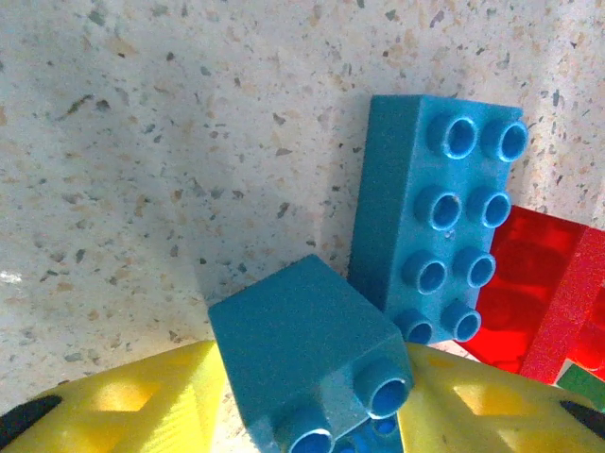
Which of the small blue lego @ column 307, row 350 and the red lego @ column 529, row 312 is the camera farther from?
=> The red lego
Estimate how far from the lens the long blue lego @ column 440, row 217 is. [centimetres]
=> About 8.4 centimetres
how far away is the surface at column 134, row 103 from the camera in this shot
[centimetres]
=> About 7.3 centimetres
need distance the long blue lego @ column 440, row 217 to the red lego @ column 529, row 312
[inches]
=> About 1.7 inches
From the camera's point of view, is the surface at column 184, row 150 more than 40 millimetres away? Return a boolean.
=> True
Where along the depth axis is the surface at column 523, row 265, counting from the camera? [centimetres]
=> About 10.3 centimetres
